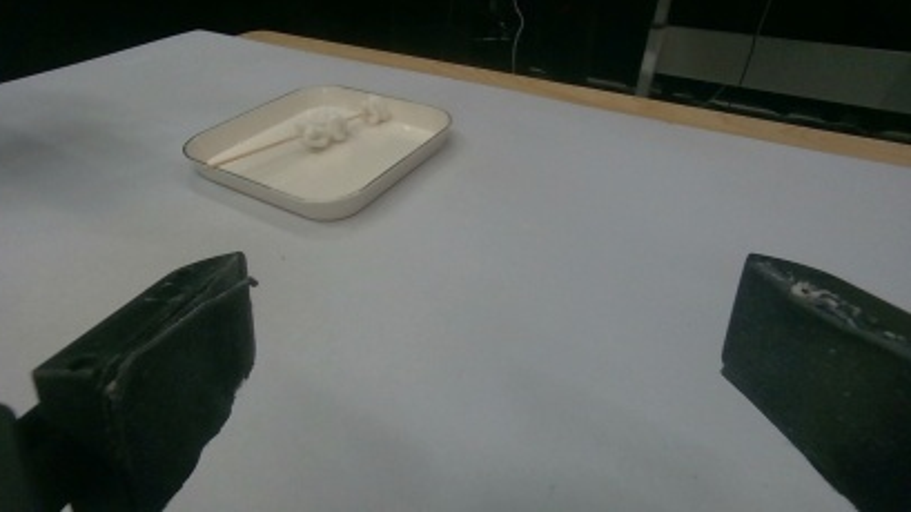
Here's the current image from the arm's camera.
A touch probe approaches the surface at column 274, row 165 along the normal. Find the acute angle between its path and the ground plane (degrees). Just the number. 90
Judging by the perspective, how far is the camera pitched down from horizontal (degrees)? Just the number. 39
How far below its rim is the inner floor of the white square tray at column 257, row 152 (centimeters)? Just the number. 1.7
